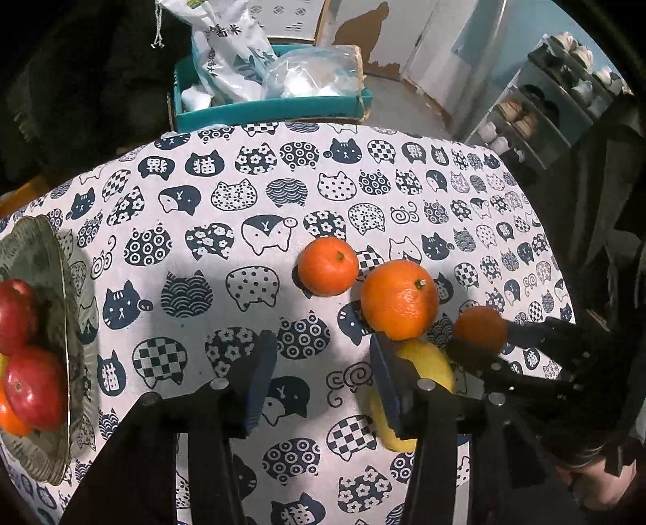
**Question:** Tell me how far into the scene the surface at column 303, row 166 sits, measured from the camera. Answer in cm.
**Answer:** ~23.8 centimetres

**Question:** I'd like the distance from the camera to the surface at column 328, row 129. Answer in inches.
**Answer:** ~10.0 inches

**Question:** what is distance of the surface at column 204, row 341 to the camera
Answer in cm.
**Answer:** ~15.2 centimetres

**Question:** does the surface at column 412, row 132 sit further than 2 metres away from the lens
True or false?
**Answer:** false

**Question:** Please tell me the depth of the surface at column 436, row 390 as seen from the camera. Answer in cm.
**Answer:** ~7.0 centimetres

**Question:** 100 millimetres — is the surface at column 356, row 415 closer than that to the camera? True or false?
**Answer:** false

